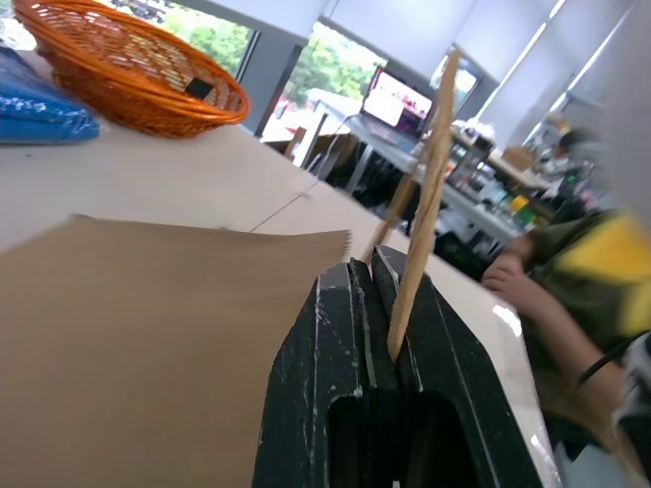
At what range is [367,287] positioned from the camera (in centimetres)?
7.7

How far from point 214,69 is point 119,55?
0.133m

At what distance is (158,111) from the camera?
0.456m

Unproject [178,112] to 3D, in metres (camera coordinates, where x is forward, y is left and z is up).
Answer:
(0.452, 0.166, 0.150)

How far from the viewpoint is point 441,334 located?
0.207ft

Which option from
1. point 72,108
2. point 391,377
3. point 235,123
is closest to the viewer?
point 391,377

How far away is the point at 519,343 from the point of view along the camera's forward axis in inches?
23.17

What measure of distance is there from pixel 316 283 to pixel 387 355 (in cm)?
2.1

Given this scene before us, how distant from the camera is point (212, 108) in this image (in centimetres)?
48.2

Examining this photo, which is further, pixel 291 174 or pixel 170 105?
pixel 291 174

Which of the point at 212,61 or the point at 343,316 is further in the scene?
the point at 212,61

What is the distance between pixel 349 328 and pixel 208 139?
0.566 metres

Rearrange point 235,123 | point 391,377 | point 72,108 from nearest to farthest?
point 391,377 → point 72,108 → point 235,123

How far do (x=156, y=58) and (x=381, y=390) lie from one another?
26.92 inches

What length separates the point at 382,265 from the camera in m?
0.079

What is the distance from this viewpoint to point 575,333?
73.7cm

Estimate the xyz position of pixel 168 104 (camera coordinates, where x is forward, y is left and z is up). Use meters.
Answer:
(0.440, 0.173, 0.155)

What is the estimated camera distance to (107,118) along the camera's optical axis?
1.569ft

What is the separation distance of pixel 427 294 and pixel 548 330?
813 millimetres

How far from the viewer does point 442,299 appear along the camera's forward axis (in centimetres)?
7.0

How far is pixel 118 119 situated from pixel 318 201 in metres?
0.283

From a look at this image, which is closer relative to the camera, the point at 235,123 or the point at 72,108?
the point at 72,108

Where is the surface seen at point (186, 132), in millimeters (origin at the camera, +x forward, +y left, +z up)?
(525, 182, 147)
